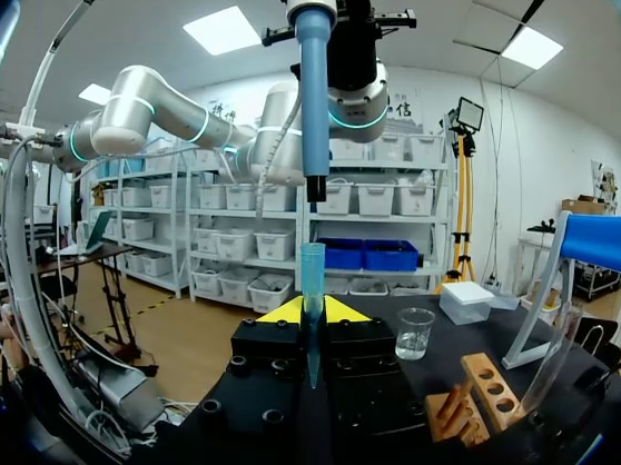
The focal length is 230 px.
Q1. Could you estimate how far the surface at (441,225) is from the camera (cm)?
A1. Around 204.6 centimetres.

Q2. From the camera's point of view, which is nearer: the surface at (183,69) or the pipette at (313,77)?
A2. The pipette at (313,77).

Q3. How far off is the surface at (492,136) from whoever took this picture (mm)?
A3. Around 1882 millimetres.

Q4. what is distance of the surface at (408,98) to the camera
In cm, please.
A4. Around 204.9 centimetres.

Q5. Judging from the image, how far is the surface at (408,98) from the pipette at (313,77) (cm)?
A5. Around 261.1 centimetres.

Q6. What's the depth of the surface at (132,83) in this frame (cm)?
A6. Around 28.8 centimetres.

